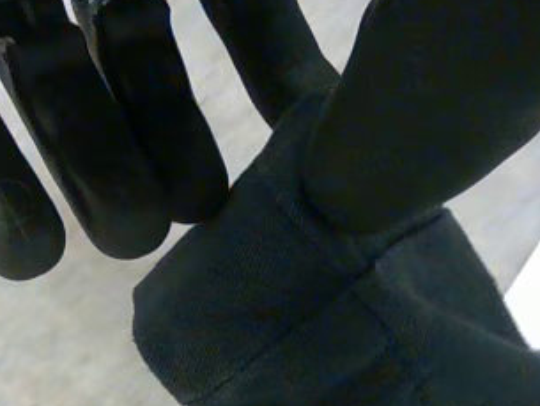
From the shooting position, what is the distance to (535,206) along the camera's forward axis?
82.9cm

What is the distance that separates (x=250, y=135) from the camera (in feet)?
2.498

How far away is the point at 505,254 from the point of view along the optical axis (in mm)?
802

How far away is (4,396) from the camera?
621 mm

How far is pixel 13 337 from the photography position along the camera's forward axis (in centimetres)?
63.8

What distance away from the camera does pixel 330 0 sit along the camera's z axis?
2.738ft
